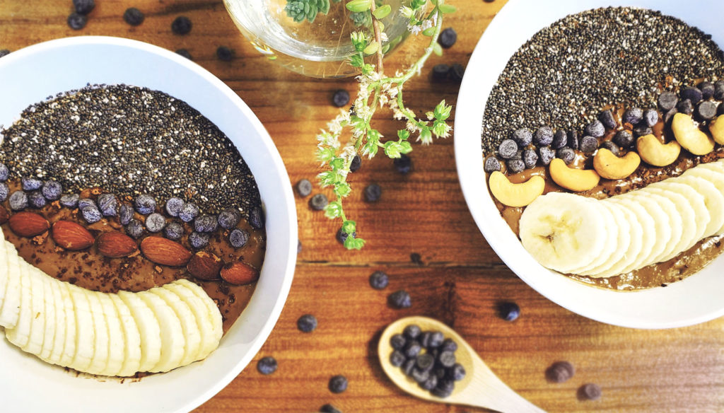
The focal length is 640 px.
how long the cashew nut at (x=515, y=189) is?
1) 1.5 inches 2) 0.9 inches
2

Does the almond at (x=164, y=252) have a width larger than 0.9 inches?
1) No 2) Yes
1

I need the length of the almond at (x=164, y=252).
1) 0.9 inches 2) 1.7 inches
1

2 inches: is the wooden spoon at (x=464, y=389) wider than that?
1) Yes 2) No
2

how wide would u say the banana slice at (x=565, y=231) is
1) 1.3 inches 2) 0.9 inches 3) 2.0 inches
1

What distance separates the banana slice at (x=565, y=231) from the camera?
1) 10.7 inches 2) 16.7 inches
1

